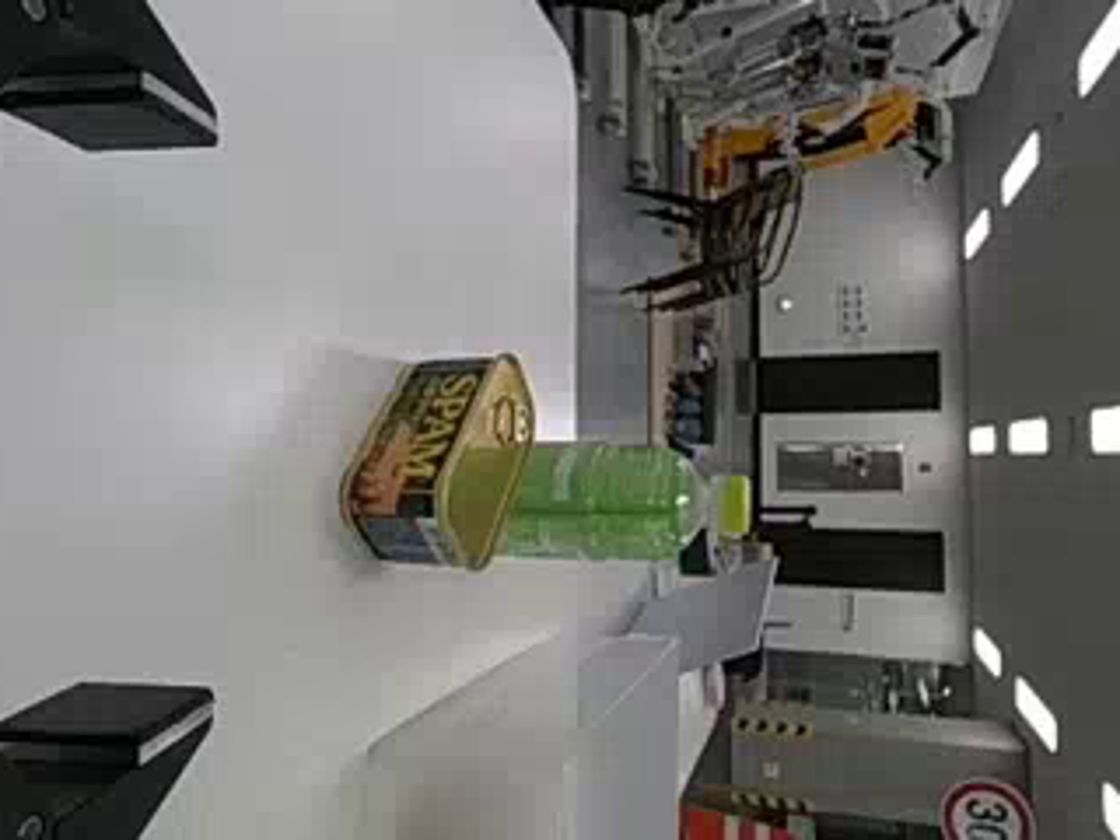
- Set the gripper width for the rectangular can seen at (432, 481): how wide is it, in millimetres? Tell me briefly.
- For the rectangular can seen at (432, 481), the width is 71 millimetres.
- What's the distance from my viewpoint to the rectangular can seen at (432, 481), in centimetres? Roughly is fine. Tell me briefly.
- The estimated depth of the rectangular can seen at (432, 481) from the camera is 30 centimetres.
